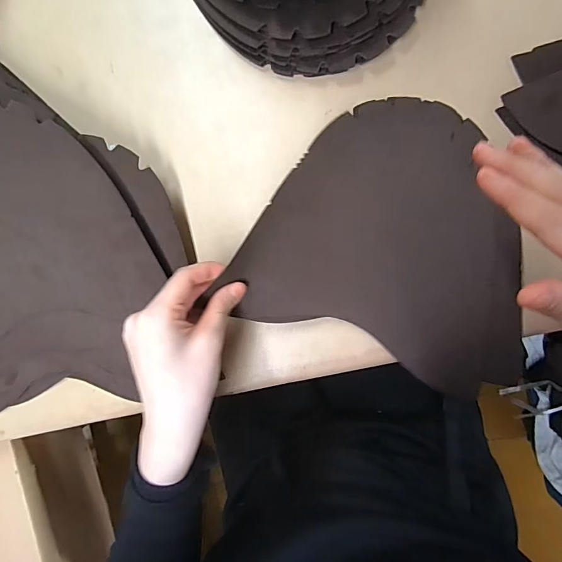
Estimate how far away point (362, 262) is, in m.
0.29
